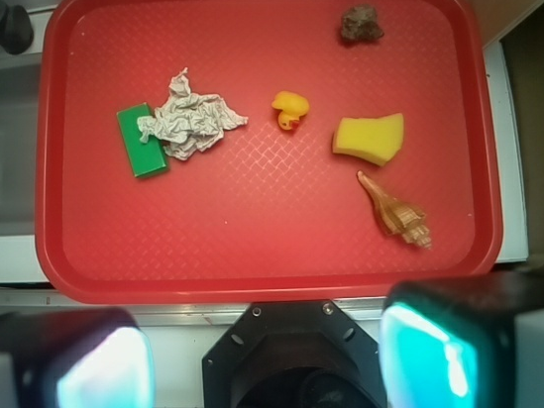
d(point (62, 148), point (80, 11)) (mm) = 141
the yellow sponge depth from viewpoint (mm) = 298
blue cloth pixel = can't see any blue cloth
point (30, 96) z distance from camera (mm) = 319
